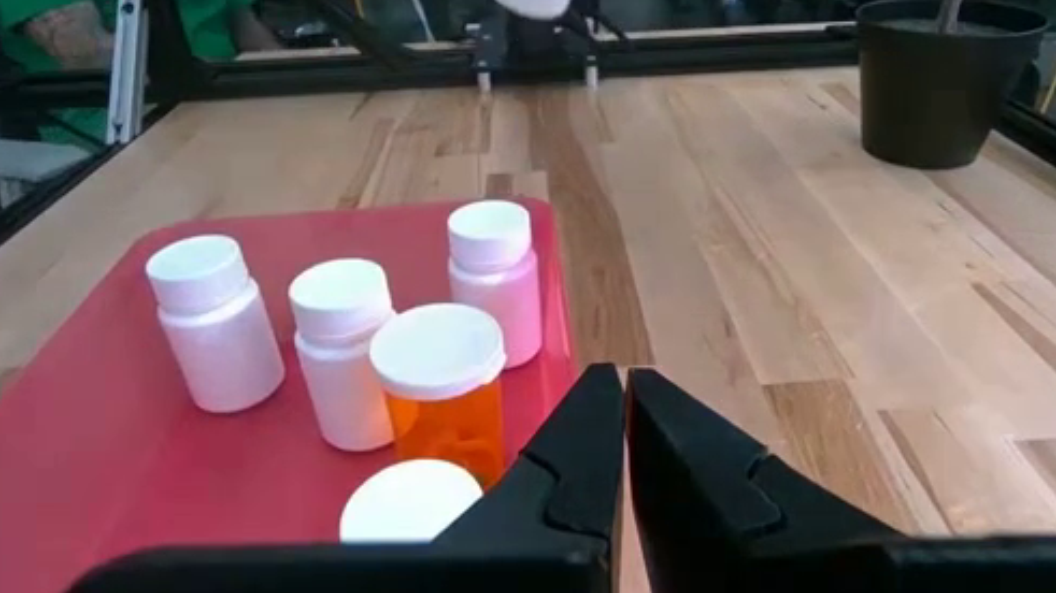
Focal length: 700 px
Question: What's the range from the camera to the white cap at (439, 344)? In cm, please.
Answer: Around 23.7 centimeters.

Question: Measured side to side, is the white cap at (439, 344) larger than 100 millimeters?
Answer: no

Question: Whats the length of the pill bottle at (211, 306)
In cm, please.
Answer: I'd put the pill bottle at (211, 306) at 7.8 centimeters.

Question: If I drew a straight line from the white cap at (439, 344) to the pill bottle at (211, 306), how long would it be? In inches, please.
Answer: ~4.4 inches

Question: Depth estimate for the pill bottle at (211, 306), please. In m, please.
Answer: Somewhere near 0.283 meters.

